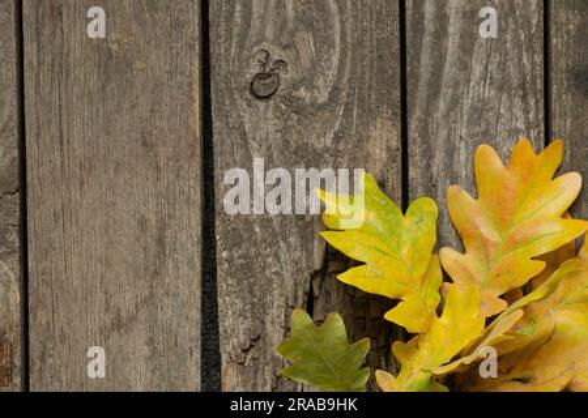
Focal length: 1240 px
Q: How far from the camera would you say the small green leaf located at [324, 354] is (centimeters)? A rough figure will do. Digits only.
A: 72
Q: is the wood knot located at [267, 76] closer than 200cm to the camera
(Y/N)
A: Y
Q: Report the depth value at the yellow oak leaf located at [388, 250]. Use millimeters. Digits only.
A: 722
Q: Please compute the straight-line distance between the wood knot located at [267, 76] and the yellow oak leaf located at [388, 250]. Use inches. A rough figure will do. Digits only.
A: 5
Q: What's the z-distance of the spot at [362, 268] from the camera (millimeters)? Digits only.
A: 718
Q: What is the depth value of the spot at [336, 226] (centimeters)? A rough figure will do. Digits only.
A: 72
